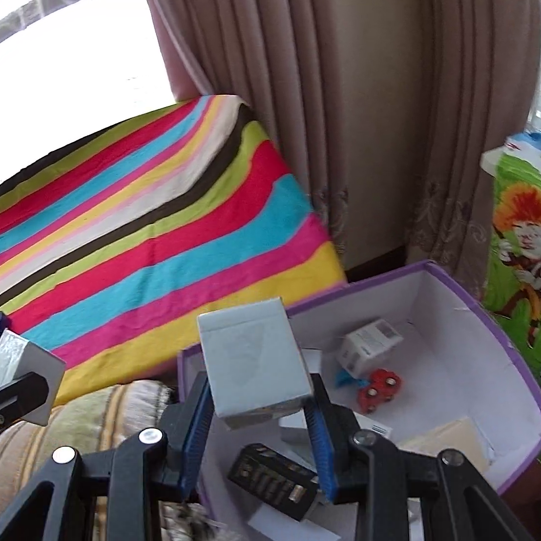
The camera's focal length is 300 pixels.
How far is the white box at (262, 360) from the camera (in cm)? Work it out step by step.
Physical size ≈ 3.2 cm
Endpoints: (206, 373), (301, 352)
Apparent size = sqrt((301 - 206)^2 + (373 - 352)^2) = 97 px
Distance = focal length * physical size / apparent size = 300 * 3.2 / 97 = 9.9 cm
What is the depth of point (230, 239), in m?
0.389
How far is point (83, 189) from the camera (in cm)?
56.3
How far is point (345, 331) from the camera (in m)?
0.350
